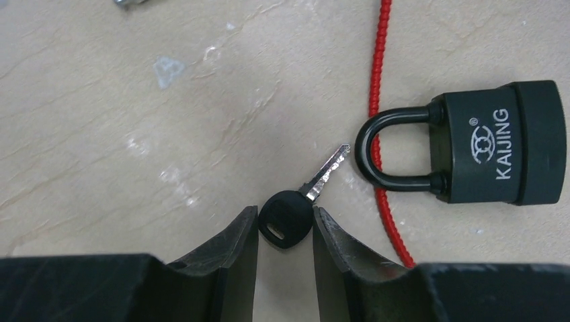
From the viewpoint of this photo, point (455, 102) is 13.2 centimetres away.
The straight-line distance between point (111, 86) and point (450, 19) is 18.7 centimetres.
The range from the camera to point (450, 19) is 15.3 centimetres.
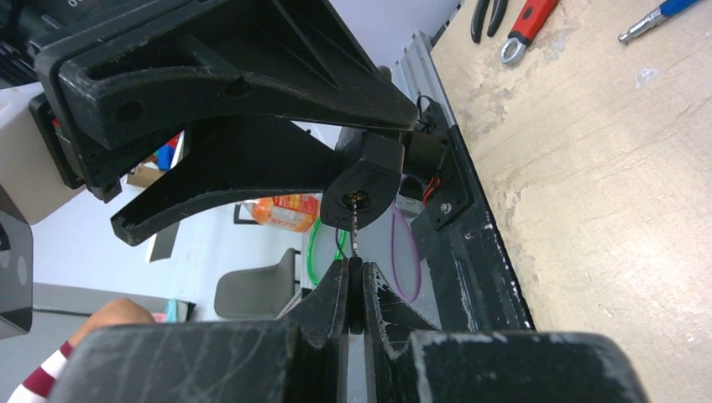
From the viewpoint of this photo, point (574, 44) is 35.4 centimetres away.
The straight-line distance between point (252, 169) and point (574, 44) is 34.4 centimetres.
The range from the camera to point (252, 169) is 18.3 centimetres.
